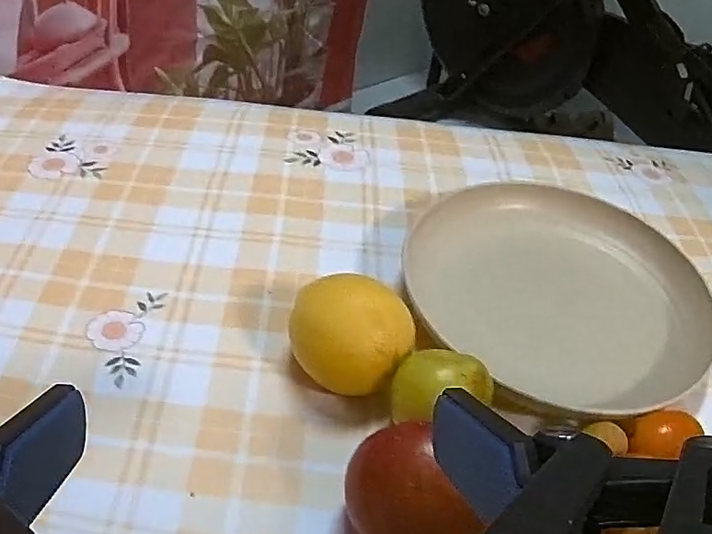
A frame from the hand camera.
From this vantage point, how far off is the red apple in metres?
0.229 meters
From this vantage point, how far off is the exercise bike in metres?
1.355 meters
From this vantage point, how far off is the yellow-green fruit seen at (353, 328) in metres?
0.304 meters
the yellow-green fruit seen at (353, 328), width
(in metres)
0.057 meters
